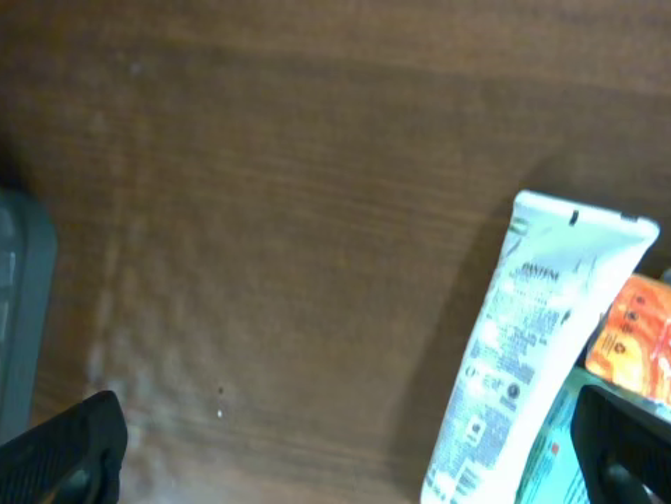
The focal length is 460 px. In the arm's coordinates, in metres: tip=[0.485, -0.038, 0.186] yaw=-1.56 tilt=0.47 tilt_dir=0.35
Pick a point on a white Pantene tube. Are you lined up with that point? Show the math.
White Pantene tube: at (576, 244)
Spot straight below the gripper: (402, 302)
Gap right in the picture ≈ 0.091 m
Gap up in the picture ≈ 0.037 m
Picture right, in the arm's axes = (cos(yaw), sin(yaw)) = (cos(-1.56), sin(-1.56)) = (0.011, -1.000)
Picture up, in the arm's axes = (-sin(yaw), cos(yaw)) = (1.000, 0.011)
Move = gap right × picture right + gap up × picture up = 0.091 × (0.011, -1.000) + 0.037 × (1.000, 0.011) = (0.038, -0.091) m
Target = tip + move = (0.485, -0.038) + (0.038, -0.091) = (0.523, -0.129) m
Length of the move = √(0.038² + (-0.091)²) = 0.099 m
Lined up (within 0.02 m)? 0.099 ≥ 0.02, so no
